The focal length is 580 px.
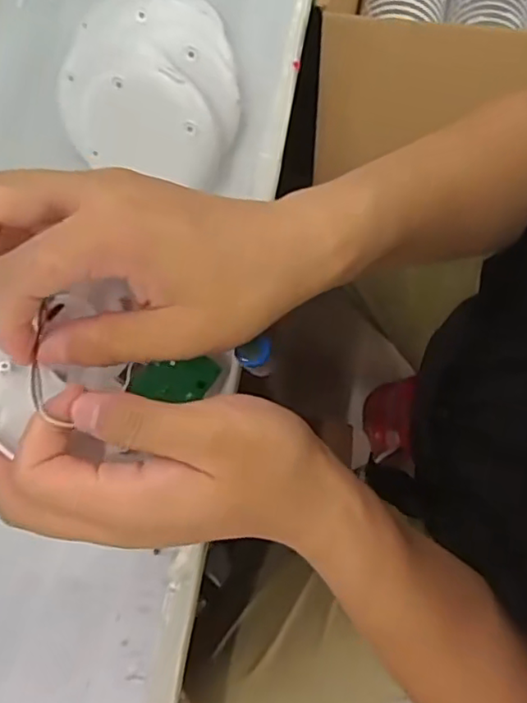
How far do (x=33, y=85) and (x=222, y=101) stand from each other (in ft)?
0.70

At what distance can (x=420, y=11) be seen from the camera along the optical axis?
695mm

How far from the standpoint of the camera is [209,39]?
0.46 meters

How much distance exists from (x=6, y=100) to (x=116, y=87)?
0.18 metres

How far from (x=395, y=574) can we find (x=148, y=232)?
0.621ft

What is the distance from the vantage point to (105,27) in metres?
0.48

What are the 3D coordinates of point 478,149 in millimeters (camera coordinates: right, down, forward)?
(125, -116, 309)

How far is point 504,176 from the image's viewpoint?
0.31 metres

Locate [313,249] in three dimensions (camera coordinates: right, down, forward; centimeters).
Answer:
(2.5, -4.7, 25.8)

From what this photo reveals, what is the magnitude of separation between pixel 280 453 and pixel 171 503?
0.05 m

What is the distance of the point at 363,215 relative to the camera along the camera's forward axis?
0.27 metres

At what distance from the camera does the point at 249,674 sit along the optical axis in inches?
21.31

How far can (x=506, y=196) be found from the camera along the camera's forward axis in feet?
1.03

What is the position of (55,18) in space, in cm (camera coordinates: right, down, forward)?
(-18.2, -30.8, 56.3)

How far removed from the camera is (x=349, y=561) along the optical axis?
10.56 inches

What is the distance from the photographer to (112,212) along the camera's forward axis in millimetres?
218
